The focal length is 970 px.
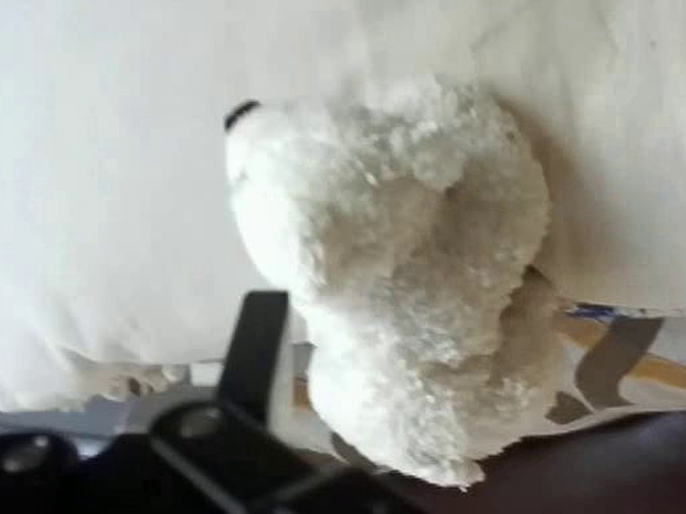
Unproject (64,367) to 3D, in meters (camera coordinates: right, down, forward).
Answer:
(-0.127, 0.050, 0.447)

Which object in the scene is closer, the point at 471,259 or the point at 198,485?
the point at 198,485

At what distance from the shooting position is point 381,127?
12.24 inches

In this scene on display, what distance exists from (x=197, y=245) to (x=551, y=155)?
147mm

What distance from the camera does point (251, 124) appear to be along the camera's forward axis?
318 millimetres

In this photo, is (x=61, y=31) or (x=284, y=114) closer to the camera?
(x=284, y=114)

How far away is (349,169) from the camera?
0.299 m

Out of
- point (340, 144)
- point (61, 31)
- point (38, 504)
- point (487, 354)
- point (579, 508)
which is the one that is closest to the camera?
point (38, 504)

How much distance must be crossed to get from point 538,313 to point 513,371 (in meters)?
0.029

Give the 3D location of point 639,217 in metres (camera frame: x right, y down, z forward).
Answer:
(0.113, -0.015, 0.368)

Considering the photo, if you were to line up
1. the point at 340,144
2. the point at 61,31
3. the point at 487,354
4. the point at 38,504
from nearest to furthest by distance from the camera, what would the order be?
the point at 38,504 → the point at 340,144 → the point at 487,354 → the point at 61,31

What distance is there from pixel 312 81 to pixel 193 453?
26.7 cm

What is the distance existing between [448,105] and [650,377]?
212mm

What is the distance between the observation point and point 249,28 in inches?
14.48

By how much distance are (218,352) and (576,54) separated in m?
0.197

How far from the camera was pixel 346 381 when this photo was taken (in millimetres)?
348

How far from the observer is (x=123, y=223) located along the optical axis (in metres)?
0.405

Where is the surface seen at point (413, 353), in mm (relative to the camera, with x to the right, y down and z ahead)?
(24, 33, 335)

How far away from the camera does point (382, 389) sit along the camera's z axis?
34.2 cm

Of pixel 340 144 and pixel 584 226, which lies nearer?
pixel 340 144

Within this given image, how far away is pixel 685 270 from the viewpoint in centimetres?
37.9

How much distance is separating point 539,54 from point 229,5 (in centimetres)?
11.9

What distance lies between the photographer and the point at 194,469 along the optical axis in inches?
4.26
